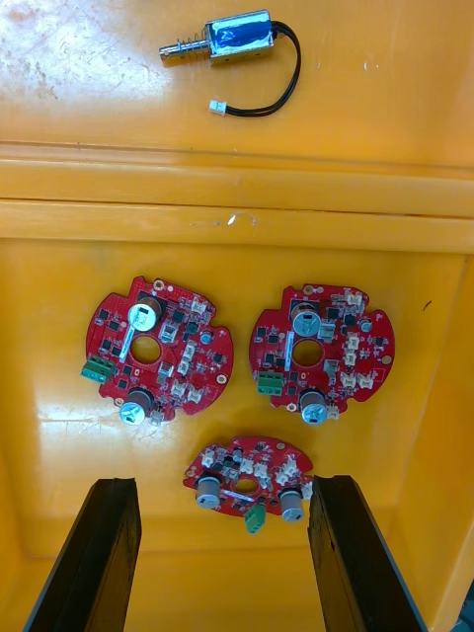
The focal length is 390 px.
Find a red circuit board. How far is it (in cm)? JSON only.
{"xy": [209, 369], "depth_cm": 23.9}
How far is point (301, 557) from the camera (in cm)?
31.9
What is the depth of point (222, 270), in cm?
23.1
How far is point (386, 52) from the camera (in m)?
0.20
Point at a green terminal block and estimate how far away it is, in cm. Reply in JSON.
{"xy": [96, 369], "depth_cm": 23.7}
